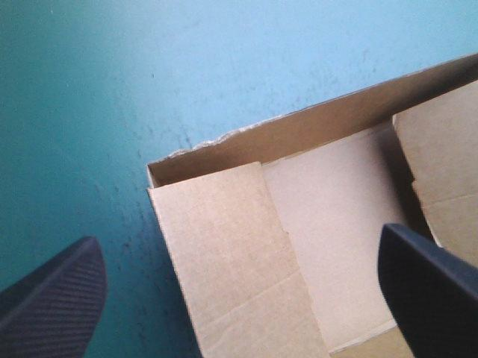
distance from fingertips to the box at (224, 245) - 12.2cm
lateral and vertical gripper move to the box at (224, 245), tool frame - 0.8cm left, 6.5cm down
